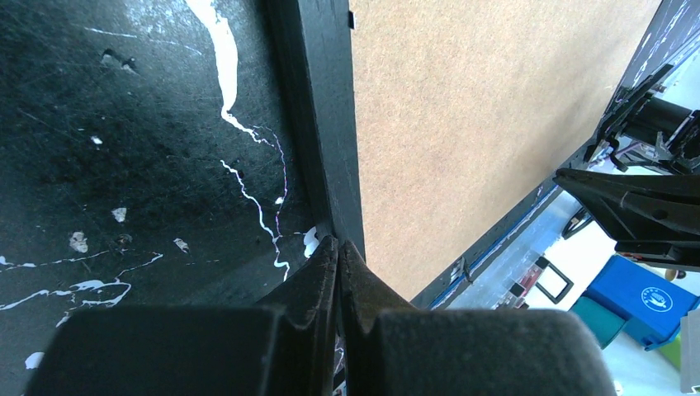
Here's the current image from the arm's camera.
The spot at pixel [361, 93] appears at a camera distance of 12.1 centimeters.
Comparing the spot at pixel [437, 101] and the spot at pixel [619, 145], the smaller distance from the camera belongs to the spot at pixel [437, 101].
How much farther the spot at pixel [513, 89] is than the spot at pixel [316, 221] from the camera: 5.4 centimeters.
